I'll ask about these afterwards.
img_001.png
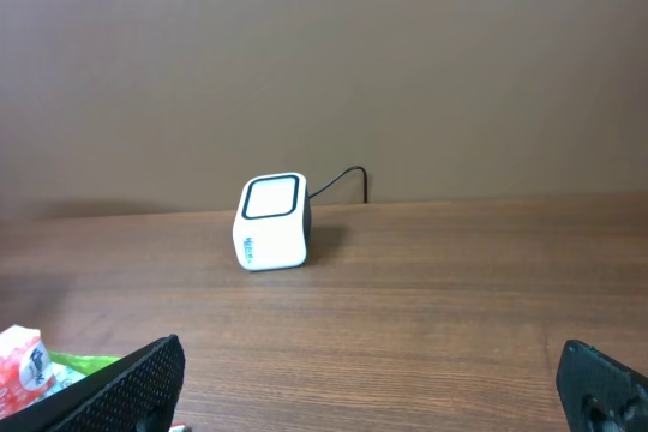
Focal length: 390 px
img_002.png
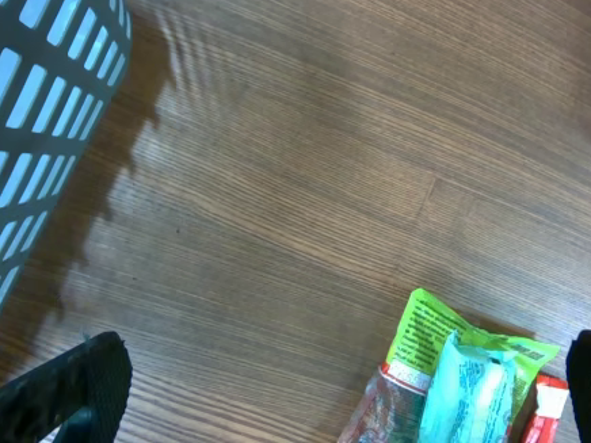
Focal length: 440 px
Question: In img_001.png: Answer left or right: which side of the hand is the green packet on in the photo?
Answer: left

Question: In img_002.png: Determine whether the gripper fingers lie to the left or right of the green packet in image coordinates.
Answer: left

